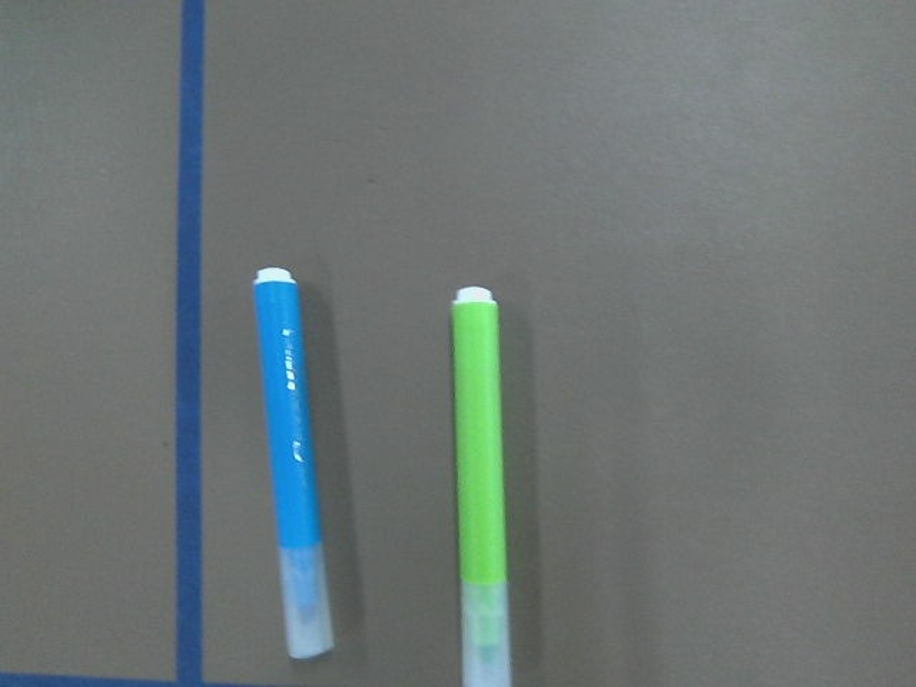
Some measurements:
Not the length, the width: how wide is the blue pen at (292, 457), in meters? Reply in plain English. The width of the blue pen at (292, 457) is 0.014 m.
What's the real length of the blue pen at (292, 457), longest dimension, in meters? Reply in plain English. Along its longest axis, the blue pen at (292, 457) measures 0.136 m.
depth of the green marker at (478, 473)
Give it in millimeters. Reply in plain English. The green marker at (478, 473) appears at a camera distance of 219 mm.
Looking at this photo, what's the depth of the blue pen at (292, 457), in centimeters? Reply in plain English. The blue pen at (292, 457) has a depth from the camera of 22.9 cm.
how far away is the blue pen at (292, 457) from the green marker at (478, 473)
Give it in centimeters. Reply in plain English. Taking depth into account, the green marker at (478, 473) and the blue pen at (292, 457) are 6.5 cm apart.
